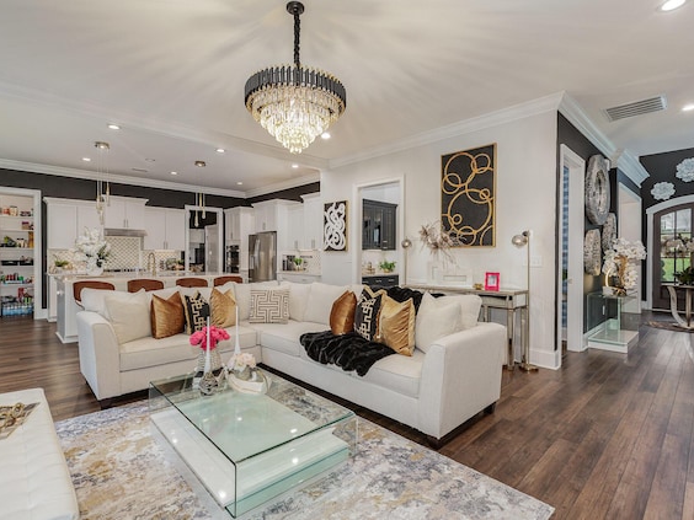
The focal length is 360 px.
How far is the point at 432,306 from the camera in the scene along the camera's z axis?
295 cm

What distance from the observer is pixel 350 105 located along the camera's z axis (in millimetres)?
4149

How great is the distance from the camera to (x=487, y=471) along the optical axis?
2111 millimetres

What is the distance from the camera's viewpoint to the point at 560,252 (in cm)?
406

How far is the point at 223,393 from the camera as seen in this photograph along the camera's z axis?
91.3 inches

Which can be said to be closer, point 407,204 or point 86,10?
point 86,10

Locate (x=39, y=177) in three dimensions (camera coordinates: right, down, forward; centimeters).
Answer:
(-577, -155, 677)

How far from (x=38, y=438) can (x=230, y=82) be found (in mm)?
3219

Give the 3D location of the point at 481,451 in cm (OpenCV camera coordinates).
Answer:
(85, 122, 232)

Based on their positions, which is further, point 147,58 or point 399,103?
point 399,103

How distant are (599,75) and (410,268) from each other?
2.97 metres

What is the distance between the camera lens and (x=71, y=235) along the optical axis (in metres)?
6.96

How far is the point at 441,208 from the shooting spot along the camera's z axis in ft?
16.1

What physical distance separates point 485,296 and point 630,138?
3.90 m

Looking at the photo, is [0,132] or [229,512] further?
[0,132]

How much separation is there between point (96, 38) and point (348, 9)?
2.00 meters

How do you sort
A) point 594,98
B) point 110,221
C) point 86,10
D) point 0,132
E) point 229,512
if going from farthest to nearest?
point 110,221 → point 0,132 → point 594,98 → point 86,10 → point 229,512

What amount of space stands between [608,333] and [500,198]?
251 cm

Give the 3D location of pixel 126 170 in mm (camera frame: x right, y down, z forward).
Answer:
(-4314, -1754, 7051)

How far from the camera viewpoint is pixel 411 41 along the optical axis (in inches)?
113

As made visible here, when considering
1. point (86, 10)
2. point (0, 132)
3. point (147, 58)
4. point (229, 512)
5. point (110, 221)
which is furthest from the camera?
point (110, 221)

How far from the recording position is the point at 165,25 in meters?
2.67

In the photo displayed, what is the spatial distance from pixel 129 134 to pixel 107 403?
12.0 ft
